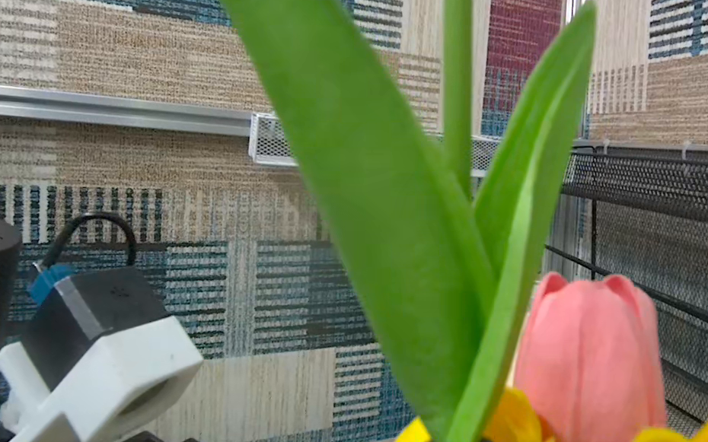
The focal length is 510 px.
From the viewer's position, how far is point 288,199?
2.343 ft

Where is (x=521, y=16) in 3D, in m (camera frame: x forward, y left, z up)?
(0.758, -0.264, 0.303)

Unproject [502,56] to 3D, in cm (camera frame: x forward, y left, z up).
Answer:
(76.1, -23.2, 24.1)

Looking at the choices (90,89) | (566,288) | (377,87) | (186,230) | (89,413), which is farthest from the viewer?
(186,230)

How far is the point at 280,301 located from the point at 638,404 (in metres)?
0.650

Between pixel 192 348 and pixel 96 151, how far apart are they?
1.709ft

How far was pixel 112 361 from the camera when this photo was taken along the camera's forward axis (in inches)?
7.07

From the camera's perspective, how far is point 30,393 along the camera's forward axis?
0.649 ft

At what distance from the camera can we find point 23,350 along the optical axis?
0.660 feet

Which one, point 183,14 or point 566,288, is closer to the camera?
point 566,288

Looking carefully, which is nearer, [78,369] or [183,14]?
[78,369]

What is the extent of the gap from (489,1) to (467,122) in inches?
28.89

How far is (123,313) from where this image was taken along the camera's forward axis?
0.640 ft

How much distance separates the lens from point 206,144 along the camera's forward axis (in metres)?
0.680

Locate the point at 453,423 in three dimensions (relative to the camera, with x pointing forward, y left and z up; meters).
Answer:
(0.085, -0.017, -0.031)

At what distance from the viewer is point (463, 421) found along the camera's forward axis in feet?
0.272

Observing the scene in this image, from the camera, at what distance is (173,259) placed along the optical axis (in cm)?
69.3

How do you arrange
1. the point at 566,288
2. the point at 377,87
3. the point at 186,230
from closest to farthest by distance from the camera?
the point at 377,87, the point at 566,288, the point at 186,230

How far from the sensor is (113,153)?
659 mm

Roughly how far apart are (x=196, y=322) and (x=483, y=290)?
66.9cm

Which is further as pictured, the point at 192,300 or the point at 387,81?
the point at 192,300

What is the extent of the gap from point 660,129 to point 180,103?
0.615m

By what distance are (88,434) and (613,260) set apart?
27.90 inches
